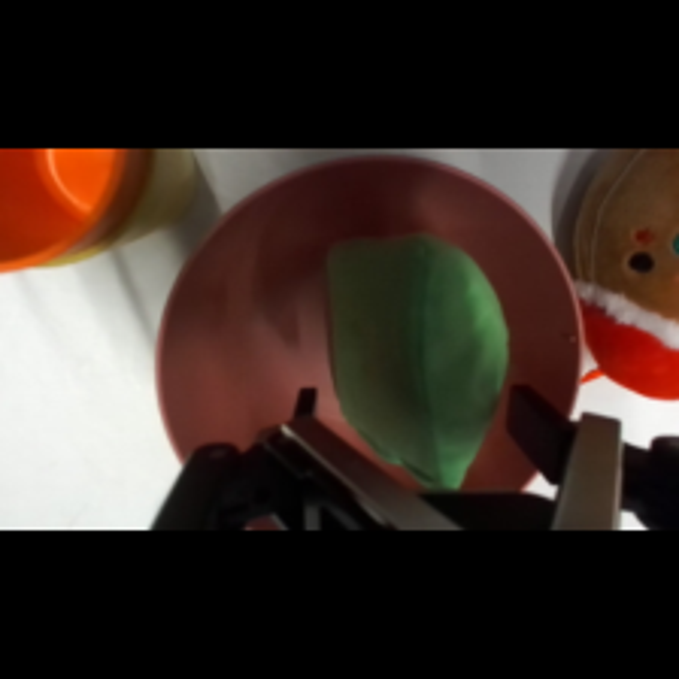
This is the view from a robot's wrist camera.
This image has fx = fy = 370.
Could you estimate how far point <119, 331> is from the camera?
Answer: Roughly 19.6 cm.
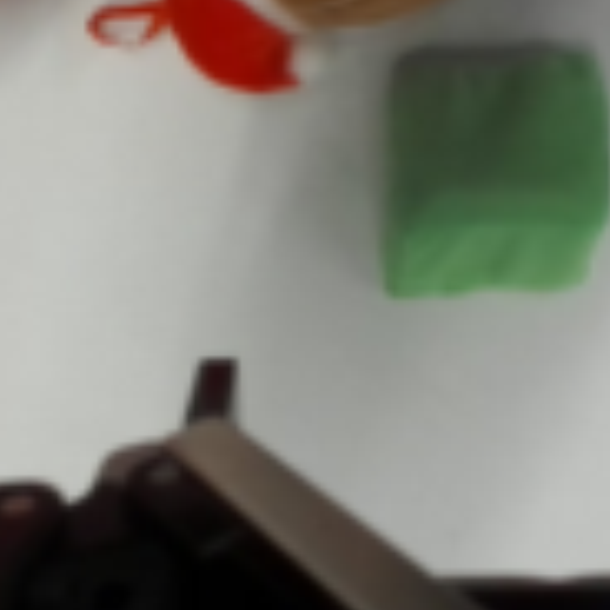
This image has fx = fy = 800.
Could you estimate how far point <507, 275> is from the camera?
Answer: Roughly 29.7 cm.
